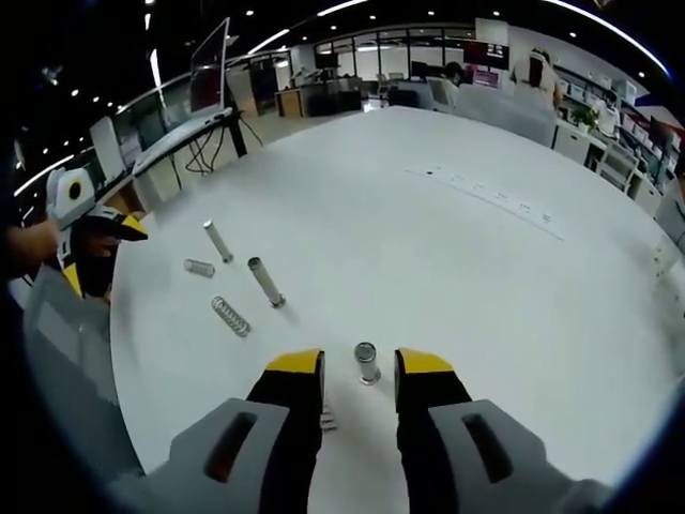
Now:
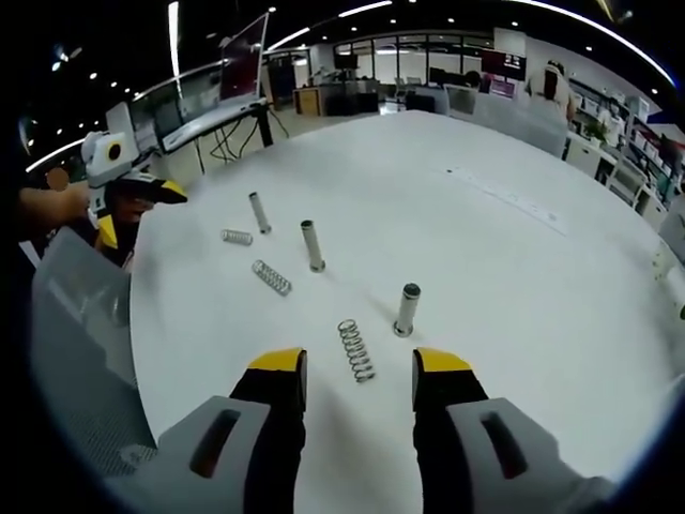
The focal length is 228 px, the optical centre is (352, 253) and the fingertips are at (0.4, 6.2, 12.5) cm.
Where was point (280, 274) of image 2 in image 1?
[238, 314]
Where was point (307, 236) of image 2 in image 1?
[257, 274]
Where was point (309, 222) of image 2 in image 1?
[258, 259]
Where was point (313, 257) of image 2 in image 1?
[269, 294]
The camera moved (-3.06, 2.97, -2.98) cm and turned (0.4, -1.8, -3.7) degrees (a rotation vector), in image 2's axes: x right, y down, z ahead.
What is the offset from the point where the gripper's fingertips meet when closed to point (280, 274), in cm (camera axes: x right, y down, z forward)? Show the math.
Same point in image 1: (238, 314)
Lens distortion: too large to triangulate
Depth by eye ≈ 23.6 cm
Right of the camera ≈ -7.7 cm
Down from the camera ≈ 2.2 cm
Offset = (right, down, depth) − fingertips = (-7.7, 2.2, 23.6) − (0.4, 6.2, 12.5) = (-8.1, -4.0, 11.1) cm
Between the fingers? no
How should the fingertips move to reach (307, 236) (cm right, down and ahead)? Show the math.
Same point in image 1: (257, 274)
Lens distortion: too large to triangulate
Depth by eye ≈ 20.4 cm
Right of the camera = (x − centre x) × depth / focal length = (307 − 352) × 20.4 / 228 = -4.0 cm
Down from the camera = (y − centre y) × depth / focal length = (236 − 253) × 20.4 / 228 = -1.5 cm
Offset = (right, down, depth) − fingertips = (-4.0, -1.5, 20.4) − (0.4, 6.2, 12.5) = (-4.4, -7.7, 7.9) cm
Between the fingers? no
